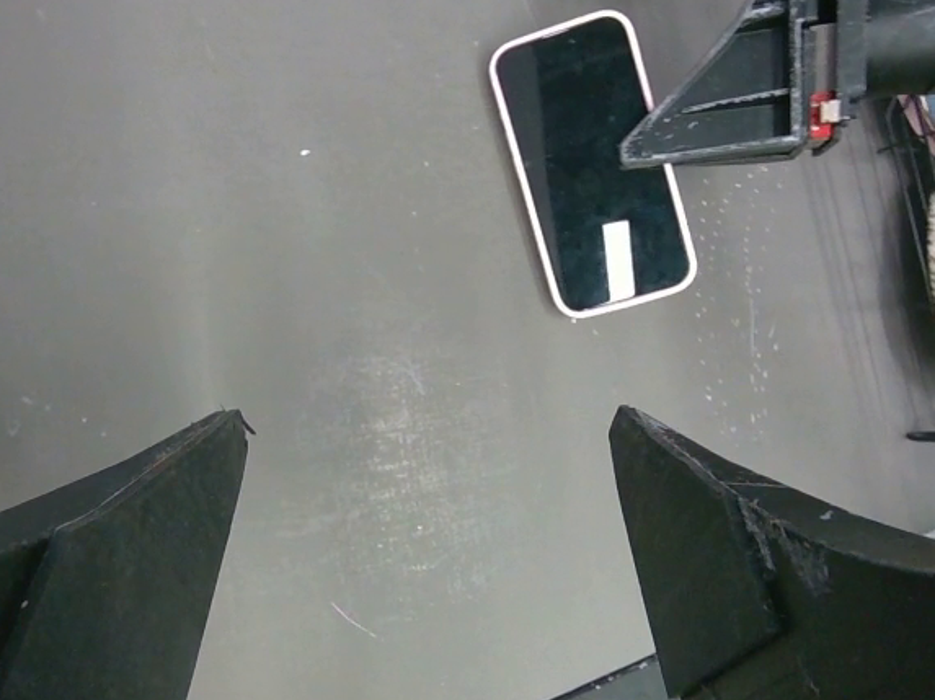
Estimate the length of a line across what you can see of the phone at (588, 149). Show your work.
True size ≈ 15.9 cm
Opposite edges: (554, 27), (632, 305)
Size in the image = √((632 − 554)² + (305 − 27)²) = 289 px
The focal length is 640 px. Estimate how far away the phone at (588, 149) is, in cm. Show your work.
Distance = focal length × true size ÷ size in the image = 640 × 15.9 ÷ 289 = 35.2 cm
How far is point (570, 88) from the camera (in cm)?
35.1
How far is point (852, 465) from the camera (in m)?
0.451
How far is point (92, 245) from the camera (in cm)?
25.4
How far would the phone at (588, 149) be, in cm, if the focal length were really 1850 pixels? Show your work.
Distance = focal length × true size ÷ size in the image = 1850 × 15.9 ÷ 289 = 101.8 cm
